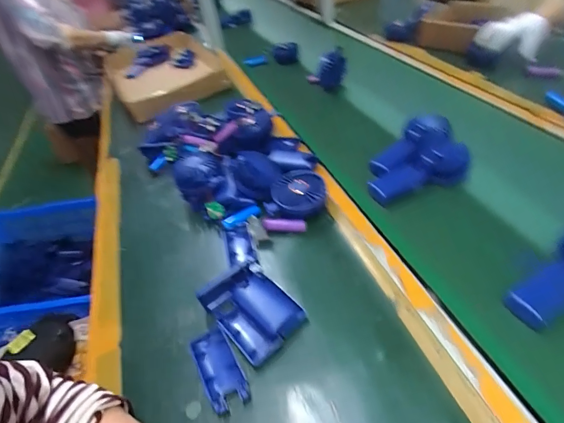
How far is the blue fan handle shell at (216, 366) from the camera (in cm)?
38.8
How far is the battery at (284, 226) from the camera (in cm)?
53.0
